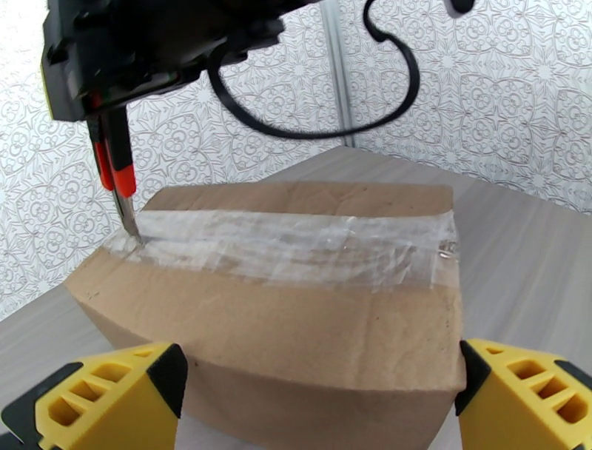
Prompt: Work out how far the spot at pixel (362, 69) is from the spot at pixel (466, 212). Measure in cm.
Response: 45.8cm.

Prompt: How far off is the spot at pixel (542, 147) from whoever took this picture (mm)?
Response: 439mm.

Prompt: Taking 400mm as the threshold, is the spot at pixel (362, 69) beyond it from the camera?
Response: Yes.

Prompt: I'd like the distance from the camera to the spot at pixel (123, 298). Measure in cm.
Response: 13.2cm.

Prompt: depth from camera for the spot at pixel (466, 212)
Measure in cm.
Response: 43.4cm.

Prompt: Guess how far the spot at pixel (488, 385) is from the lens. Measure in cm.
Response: 6.5cm.

